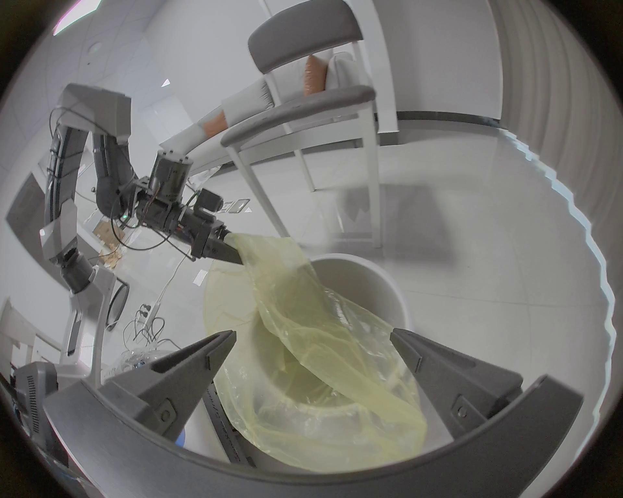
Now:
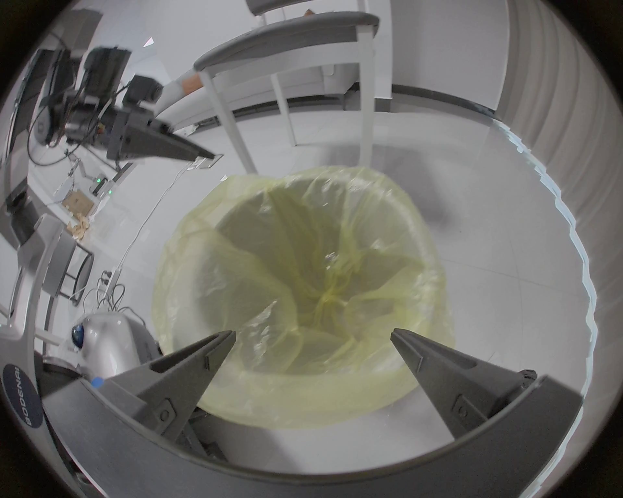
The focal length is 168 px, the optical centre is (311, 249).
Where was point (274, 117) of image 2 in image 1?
[291, 159]
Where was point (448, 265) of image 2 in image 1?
[456, 302]
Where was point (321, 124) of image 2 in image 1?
[335, 165]
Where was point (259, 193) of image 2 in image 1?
[291, 272]
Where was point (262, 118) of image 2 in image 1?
[279, 160]
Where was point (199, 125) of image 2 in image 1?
[222, 165]
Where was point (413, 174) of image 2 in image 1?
[423, 212]
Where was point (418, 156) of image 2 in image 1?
[427, 191]
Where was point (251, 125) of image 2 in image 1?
[270, 170]
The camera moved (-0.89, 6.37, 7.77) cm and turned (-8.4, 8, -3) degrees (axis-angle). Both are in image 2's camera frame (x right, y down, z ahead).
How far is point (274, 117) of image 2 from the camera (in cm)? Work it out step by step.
In image 1: (291, 159)
Lens distortion: too large to triangulate
Depth by eye ≈ 105.5 cm
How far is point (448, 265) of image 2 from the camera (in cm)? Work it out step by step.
In image 1: (456, 302)
Lens distortion: too large to triangulate
Depth by eye ≈ 34.0 cm
